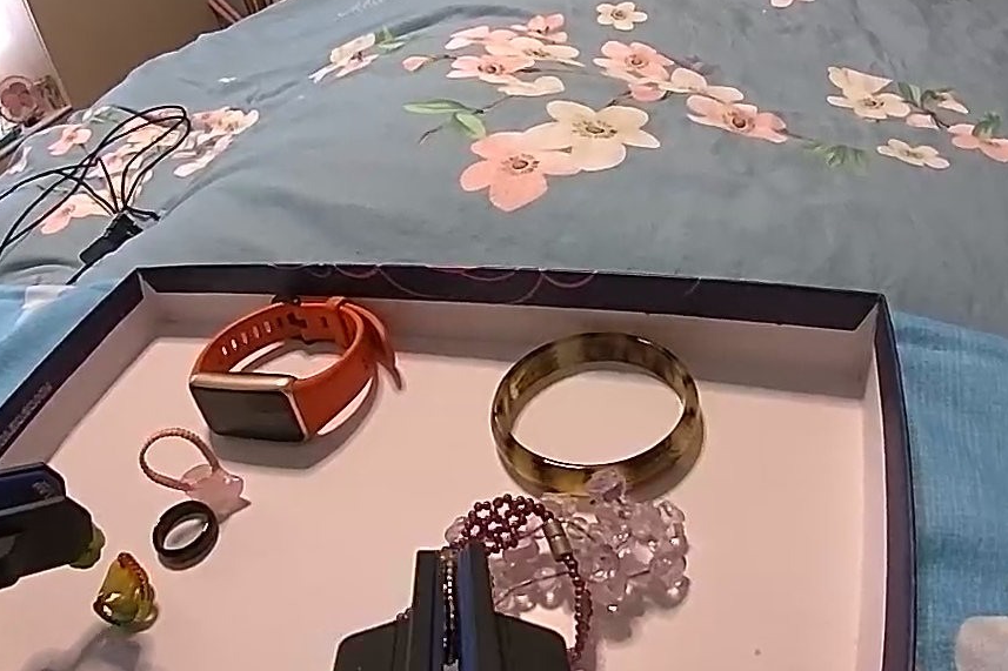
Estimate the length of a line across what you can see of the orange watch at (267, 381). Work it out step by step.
Real span ≈ 6.9 cm
Edge pixels: (203, 414), (383, 324)
Span in pixels = √((383 − 203)² + (414 − 324)²) = 201 px
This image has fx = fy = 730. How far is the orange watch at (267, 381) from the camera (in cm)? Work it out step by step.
Depth = focal length × real span ÷ span in pixels = 730 × 6.9 ÷ 201 = 25.1 cm
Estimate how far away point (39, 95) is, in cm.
211.4
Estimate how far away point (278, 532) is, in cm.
21.1
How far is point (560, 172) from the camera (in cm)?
45.6
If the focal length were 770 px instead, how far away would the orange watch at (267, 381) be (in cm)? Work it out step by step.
Depth = focal length × real span ÷ span in pixels = 770 × 6.9 ÷ 201 = 26.4 cm
